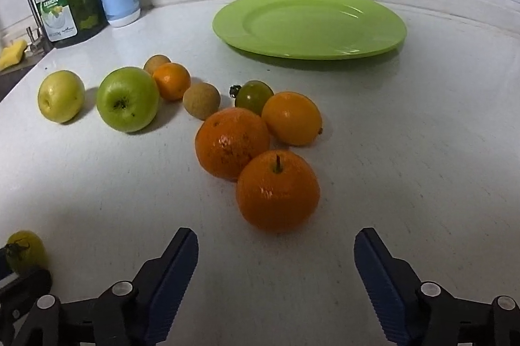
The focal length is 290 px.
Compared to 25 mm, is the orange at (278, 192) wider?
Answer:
Yes
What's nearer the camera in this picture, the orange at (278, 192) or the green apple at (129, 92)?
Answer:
The orange
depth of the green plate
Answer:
317 mm
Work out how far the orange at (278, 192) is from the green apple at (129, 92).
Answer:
130 mm
